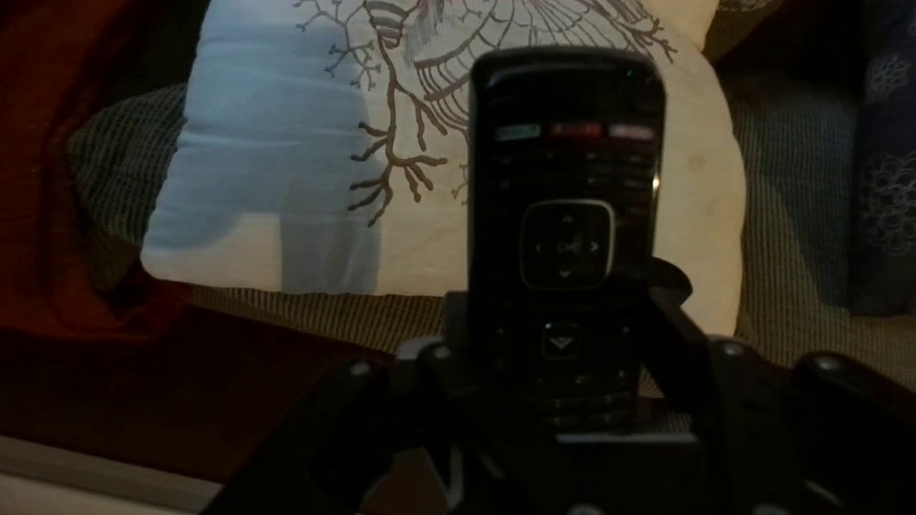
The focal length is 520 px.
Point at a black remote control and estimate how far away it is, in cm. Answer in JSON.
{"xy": [567, 101], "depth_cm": 13.8}
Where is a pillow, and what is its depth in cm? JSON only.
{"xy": [310, 202], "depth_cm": 31.1}
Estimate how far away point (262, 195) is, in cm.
30.7
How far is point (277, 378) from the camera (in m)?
0.607
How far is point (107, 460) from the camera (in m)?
0.570
